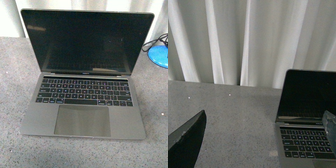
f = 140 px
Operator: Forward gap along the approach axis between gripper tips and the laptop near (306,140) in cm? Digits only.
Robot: 20.2
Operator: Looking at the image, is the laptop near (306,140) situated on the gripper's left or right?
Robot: right
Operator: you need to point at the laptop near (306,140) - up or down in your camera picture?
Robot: down
